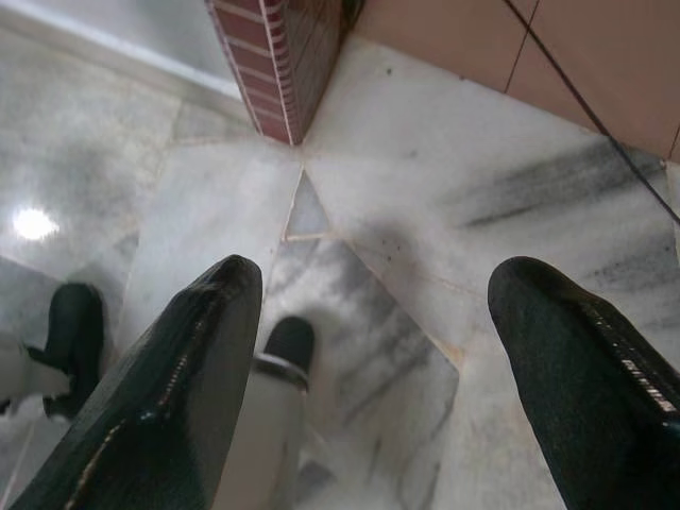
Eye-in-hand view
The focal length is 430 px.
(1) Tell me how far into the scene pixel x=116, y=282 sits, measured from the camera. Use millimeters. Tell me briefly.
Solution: Depth: 638 millimeters.
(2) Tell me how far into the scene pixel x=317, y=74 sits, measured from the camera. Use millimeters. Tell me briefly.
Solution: Depth: 581 millimeters.
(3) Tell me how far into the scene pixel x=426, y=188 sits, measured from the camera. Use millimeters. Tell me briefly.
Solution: Depth: 671 millimeters.
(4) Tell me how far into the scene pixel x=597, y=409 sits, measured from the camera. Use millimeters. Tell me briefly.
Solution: Depth: 65 millimeters.
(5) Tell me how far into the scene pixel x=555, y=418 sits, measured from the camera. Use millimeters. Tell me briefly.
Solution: Depth: 76 millimeters.
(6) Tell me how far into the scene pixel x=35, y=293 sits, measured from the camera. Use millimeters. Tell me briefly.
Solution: Depth: 632 millimeters.
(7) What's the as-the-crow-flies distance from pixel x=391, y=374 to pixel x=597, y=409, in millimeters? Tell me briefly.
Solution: Just about 597 millimeters.
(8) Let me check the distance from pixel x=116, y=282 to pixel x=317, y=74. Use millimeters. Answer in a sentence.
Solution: It comes to 417 millimeters.
